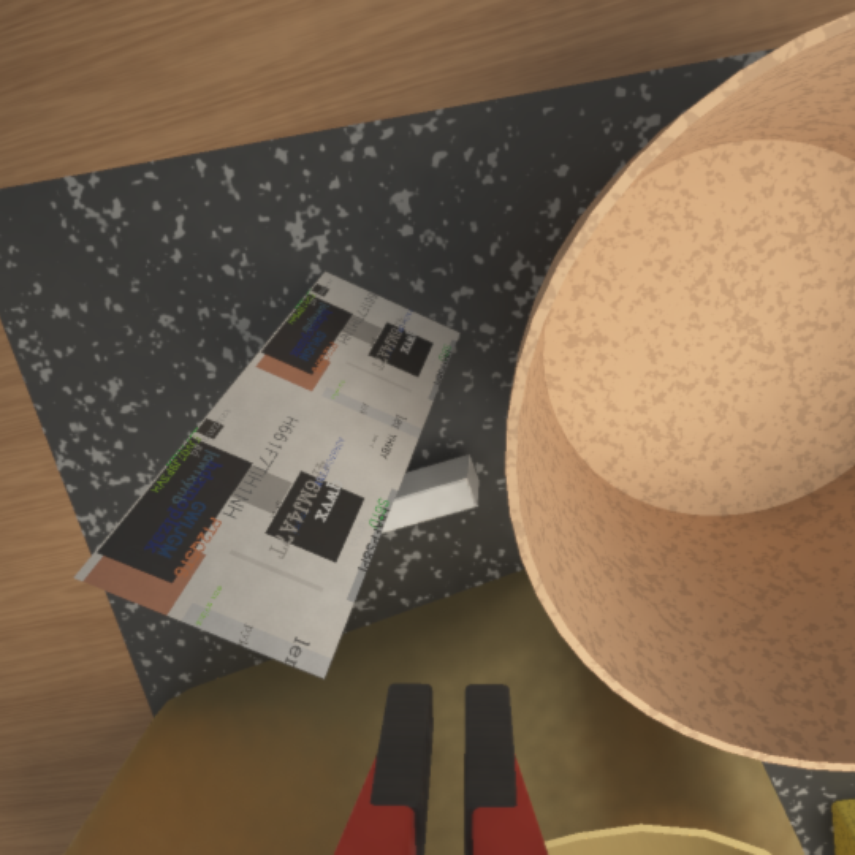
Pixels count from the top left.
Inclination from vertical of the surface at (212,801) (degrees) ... 0
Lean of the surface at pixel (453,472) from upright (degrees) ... 0
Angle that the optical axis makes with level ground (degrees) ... 70
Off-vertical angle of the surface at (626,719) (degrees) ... 0
